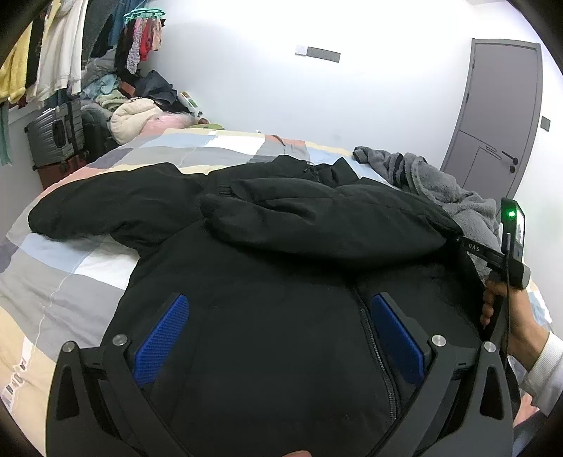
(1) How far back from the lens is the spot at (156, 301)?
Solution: about 0.195 meters
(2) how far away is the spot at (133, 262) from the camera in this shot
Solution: about 0.261 meters
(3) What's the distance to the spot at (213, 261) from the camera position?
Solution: about 0.252 meters
